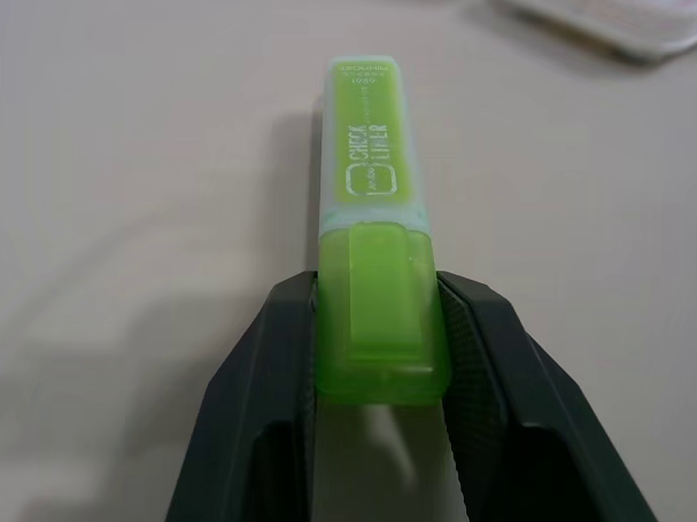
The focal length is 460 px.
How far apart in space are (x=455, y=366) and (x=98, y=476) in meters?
0.072

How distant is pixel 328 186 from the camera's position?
4.40 inches

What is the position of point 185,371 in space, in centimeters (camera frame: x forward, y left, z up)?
(10.0, 3.6, -2.4)

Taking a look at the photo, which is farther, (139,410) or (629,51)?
(629,51)

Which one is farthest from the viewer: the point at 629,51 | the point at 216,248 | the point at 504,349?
the point at 629,51

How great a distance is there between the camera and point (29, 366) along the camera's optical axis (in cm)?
10.1

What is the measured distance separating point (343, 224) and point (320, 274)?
0.046 ft

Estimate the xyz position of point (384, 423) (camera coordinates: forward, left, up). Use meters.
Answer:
(0.088, -0.007, -0.032)

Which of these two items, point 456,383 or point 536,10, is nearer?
point 456,383

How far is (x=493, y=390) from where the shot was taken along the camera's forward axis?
6.4 centimetres

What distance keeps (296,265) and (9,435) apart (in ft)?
0.231

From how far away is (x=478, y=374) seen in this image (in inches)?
2.70

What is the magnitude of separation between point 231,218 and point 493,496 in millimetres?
94

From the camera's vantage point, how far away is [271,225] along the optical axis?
12.5 cm

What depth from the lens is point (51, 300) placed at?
11.1cm

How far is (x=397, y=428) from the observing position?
8.8 centimetres

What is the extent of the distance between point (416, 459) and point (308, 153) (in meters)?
0.095

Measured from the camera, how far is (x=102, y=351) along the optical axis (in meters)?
0.103

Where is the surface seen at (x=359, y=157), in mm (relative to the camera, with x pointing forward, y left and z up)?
(116, -3, 26)

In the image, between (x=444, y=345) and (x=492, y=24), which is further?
(x=492, y=24)

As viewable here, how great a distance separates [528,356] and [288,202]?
0.082 metres

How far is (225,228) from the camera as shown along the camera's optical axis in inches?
4.93

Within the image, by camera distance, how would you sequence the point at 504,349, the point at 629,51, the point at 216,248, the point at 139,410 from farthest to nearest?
the point at 629,51
the point at 216,248
the point at 139,410
the point at 504,349
